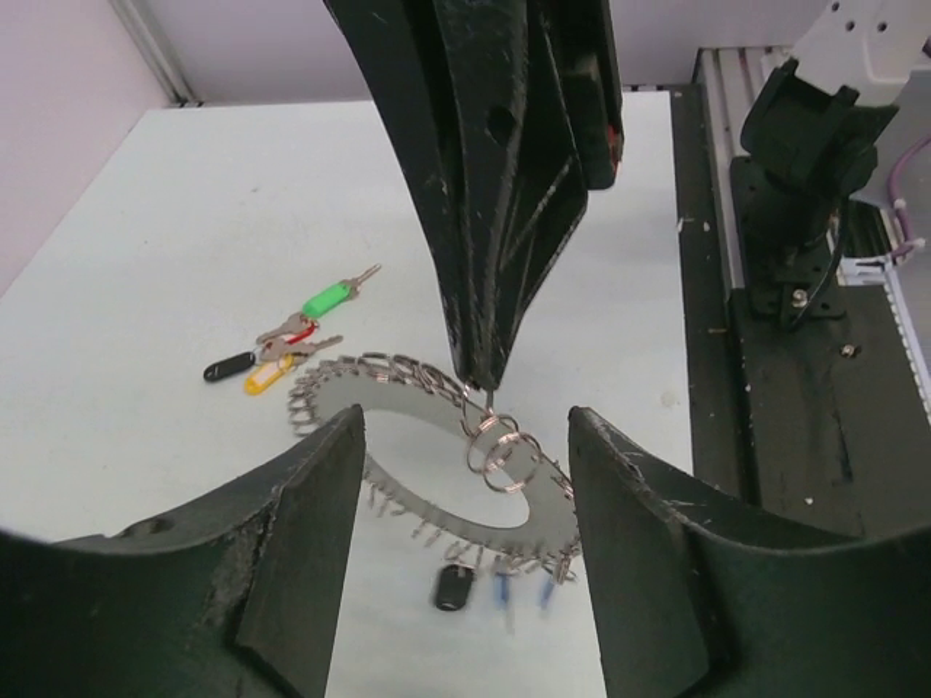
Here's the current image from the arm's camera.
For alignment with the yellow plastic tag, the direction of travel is left.
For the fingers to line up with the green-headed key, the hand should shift 116 mm to the left.
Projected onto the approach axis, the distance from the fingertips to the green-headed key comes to 306 mm.
